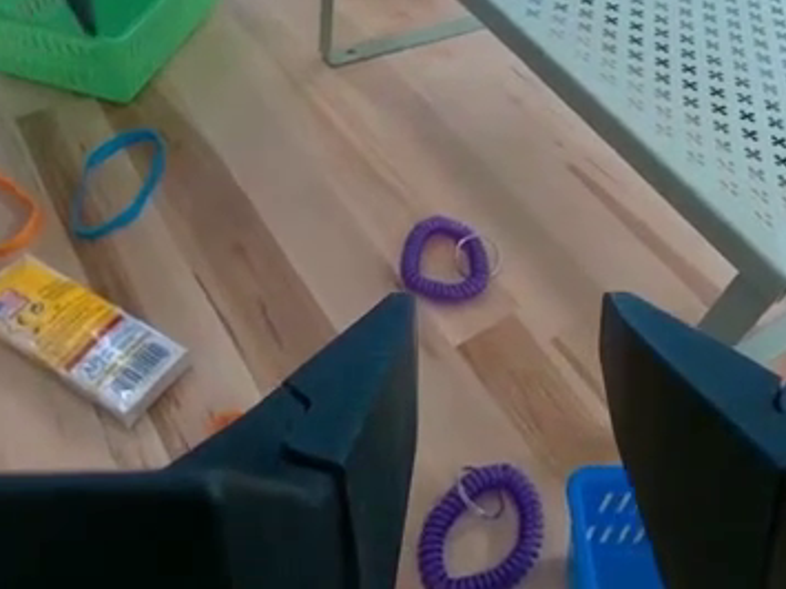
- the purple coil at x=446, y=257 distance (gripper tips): 0.27 m
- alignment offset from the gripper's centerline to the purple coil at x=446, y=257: 0.02 m left, 0.11 m down
